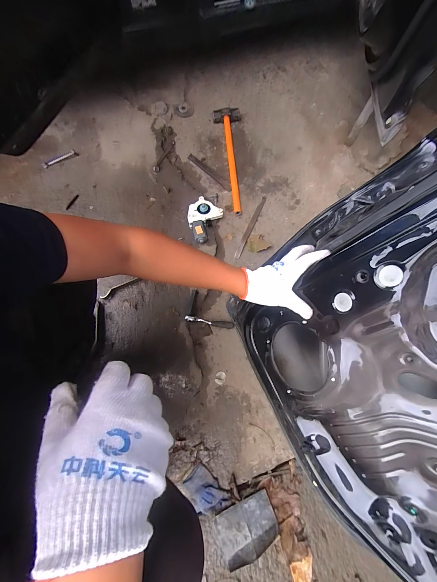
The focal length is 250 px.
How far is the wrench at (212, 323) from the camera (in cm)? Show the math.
Edges: (184, 318), (234, 326)
Real size across the view ~ 15.3 cm
Size in pixels = sqrt((234 - 184)**2 + (326 - 318)**2) = 51 px
Distance from the camera = focal length * real size / size in pixels = 250 * 15.3 / 51 = 75.0 cm
